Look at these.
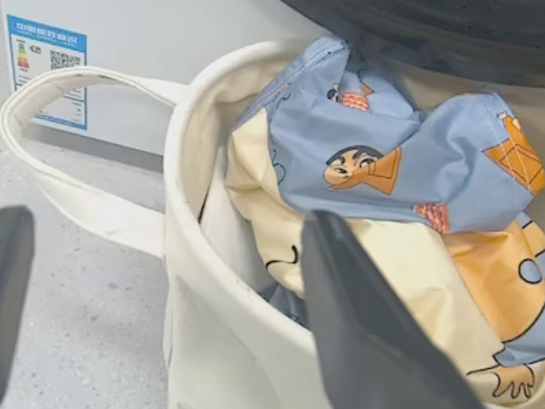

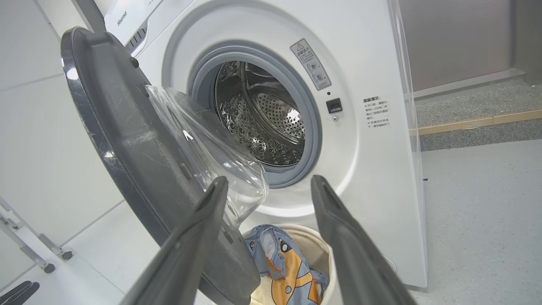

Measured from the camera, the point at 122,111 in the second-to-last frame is 580mm away.
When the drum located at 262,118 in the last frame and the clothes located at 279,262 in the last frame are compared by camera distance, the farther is the drum.
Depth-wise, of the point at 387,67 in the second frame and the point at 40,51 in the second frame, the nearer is the point at 387,67 in the second frame.
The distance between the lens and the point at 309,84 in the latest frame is 346mm.
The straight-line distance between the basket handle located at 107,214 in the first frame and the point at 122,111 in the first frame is 237mm.
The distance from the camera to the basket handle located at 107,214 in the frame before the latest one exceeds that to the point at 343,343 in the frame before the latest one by 278mm.
